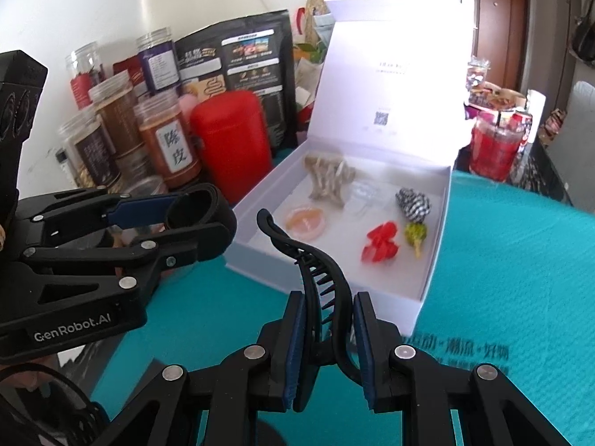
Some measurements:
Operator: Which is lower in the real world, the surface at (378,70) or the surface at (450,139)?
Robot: surface at (450,139)
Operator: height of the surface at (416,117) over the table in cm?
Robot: 9.8
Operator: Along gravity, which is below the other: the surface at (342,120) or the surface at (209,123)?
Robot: surface at (342,120)
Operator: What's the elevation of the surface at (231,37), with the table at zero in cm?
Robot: 22.6
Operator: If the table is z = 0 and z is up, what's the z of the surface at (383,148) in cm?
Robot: 5.5
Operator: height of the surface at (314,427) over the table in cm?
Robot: 0.0
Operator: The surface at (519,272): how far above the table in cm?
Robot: 0.0
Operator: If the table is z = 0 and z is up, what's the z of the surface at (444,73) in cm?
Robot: 15.8
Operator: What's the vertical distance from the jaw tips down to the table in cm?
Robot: 12.4
